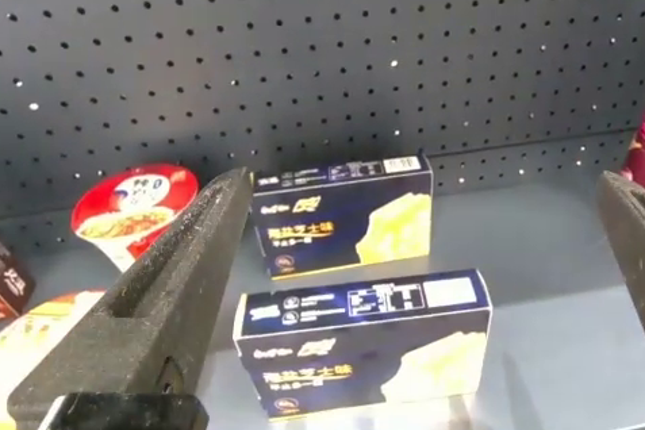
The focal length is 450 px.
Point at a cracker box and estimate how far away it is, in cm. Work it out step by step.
Pixel: (359, 344)
Opposite edges: (241, 359), (487, 331)
Size in the image = sqrt((487 - 241)^2 + (359 - 331)^2) = 248 px
Actual size ≈ 15.6 cm
Depth = focal length * actual size / size in the image = 450 * 15.6 / 248 = 28.3 cm
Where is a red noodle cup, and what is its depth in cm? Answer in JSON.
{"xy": [125, 211], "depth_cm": 35.2}
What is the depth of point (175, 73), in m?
0.383
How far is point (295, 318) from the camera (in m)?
0.270
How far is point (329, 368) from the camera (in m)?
0.291
